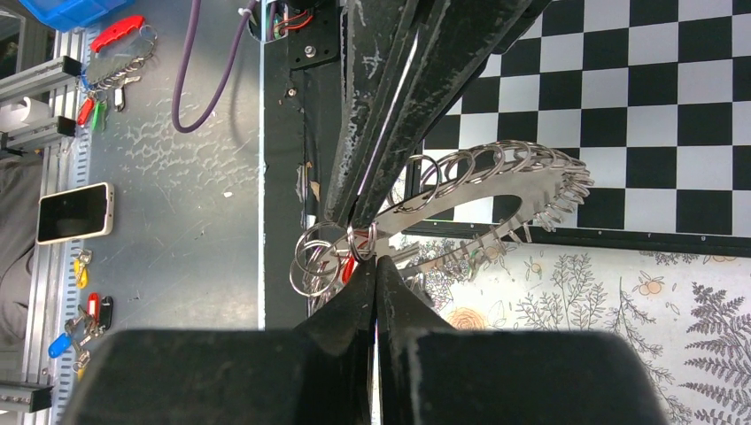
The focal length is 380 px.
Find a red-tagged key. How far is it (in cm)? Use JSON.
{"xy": [84, 112], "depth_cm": 62.3}
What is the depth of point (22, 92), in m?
0.682
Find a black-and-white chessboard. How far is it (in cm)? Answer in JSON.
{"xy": [619, 84], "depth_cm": 32.9}
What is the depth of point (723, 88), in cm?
30.2
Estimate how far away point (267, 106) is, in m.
0.489
